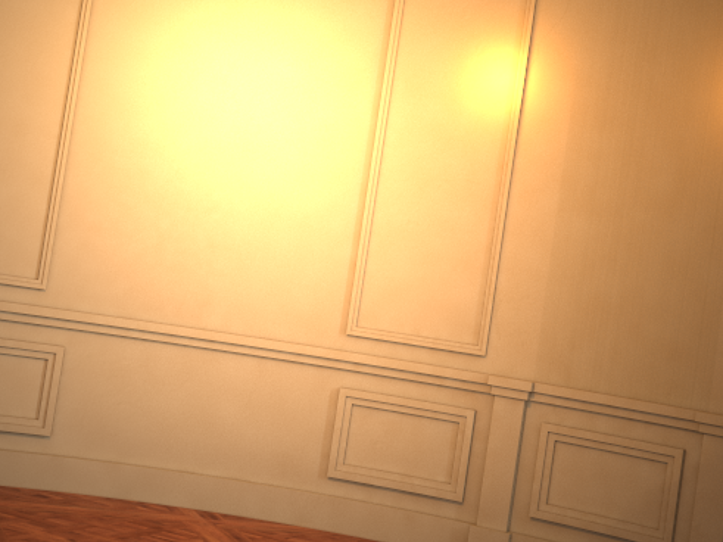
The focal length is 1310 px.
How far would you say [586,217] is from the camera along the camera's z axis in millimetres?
6228

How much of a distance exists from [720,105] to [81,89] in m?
3.06

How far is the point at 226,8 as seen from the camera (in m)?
6.59

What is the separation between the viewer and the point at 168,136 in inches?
258

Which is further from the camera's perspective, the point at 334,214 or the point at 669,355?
the point at 334,214

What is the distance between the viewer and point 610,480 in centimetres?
606

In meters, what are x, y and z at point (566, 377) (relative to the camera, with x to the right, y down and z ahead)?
(0.96, 0.50, 6.21)

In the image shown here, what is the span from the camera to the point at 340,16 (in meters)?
6.60

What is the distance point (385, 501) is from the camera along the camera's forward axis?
647 centimetres

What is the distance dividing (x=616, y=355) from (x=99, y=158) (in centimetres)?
269

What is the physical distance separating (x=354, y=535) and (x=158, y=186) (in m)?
1.99

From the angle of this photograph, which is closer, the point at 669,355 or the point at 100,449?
the point at 669,355

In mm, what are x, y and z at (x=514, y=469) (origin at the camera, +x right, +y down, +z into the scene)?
(720, 933, 6225)

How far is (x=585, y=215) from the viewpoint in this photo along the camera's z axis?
6229 mm

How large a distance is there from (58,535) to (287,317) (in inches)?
66.5

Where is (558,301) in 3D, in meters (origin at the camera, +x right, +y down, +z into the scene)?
(0.94, 0.14, 6.25)

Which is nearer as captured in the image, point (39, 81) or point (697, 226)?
point (697, 226)

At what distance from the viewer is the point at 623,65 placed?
20.4ft

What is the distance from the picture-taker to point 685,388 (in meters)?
5.91

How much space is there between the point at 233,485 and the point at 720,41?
3152 millimetres

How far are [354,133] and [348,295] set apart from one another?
818 millimetres
